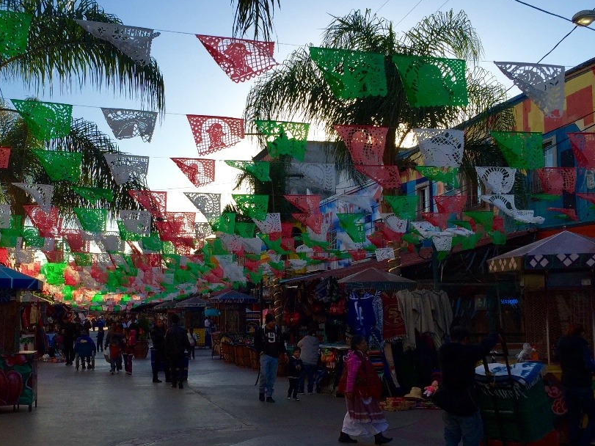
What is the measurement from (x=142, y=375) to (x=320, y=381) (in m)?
8.69

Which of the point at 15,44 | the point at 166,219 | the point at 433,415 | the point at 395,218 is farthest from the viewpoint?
the point at 166,219

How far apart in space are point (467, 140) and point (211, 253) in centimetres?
1069

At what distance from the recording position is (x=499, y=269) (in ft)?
44.3

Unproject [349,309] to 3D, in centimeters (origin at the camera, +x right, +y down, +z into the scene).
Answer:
(116, 194, 1807)

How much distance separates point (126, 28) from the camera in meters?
9.56

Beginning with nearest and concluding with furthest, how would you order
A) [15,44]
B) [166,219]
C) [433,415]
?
1. [15,44]
2. [433,415]
3. [166,219]

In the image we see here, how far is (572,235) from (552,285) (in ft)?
4.04

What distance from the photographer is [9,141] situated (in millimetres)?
23378

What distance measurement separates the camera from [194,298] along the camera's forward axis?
163ft

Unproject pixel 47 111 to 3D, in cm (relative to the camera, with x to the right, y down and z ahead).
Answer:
(-377, -169, 1199)

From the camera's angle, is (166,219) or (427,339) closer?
(427,339)

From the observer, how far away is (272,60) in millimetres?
9807

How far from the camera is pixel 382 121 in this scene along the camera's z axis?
18758 millimetres

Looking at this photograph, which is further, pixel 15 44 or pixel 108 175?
pixel 108 175

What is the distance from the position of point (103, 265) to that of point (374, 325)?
23.7 meters

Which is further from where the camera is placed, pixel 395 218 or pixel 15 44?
pixel 395 218

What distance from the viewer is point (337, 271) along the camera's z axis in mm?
23766

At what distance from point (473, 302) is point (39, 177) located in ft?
46.7

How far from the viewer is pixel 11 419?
45.4 feet

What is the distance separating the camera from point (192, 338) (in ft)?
122

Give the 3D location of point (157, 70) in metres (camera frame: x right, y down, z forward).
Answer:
(-2.83, -3.07, 16.21)

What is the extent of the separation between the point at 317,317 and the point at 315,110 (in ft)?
23.3
